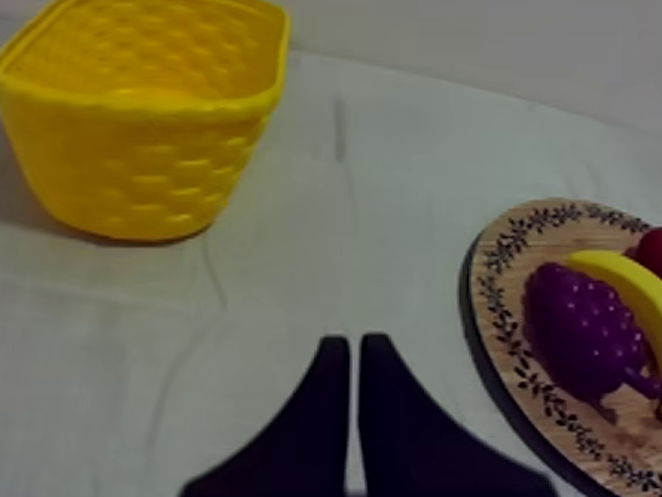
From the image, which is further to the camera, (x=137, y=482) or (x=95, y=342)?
(x=95, y=342)

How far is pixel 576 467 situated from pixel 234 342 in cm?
22.4

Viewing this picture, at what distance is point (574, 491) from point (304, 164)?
34.1 cm

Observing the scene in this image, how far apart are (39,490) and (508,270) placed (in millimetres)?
356

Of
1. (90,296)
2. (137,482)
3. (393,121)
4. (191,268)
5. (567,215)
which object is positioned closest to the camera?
(137,482)

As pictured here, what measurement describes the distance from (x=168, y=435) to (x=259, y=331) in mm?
93

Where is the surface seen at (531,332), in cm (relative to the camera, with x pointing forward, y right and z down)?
(38.7, 14.2, 5.9)

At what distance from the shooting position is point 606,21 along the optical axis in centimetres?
63.8

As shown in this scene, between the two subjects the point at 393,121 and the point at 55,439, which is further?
the point at 393,121

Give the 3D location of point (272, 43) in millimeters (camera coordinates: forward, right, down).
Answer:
(438, -47, -163)

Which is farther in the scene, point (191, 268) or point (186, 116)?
point (191, 268)

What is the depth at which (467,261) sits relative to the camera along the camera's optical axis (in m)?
0.45

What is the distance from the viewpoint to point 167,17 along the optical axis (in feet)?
1.57

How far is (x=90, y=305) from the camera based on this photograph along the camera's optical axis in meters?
0.34

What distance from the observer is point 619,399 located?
363 mm

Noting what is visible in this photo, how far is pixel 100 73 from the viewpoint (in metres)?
0.48

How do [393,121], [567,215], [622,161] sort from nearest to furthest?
[567,215]
[393,121]
[622,161]

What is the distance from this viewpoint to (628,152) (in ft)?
2.23

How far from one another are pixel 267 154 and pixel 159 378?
24.7 cm

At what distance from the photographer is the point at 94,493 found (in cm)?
25.0

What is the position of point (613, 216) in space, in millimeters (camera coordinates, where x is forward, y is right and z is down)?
(529, 284, -33)

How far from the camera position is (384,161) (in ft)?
1.73

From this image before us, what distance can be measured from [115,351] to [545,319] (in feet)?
0.92
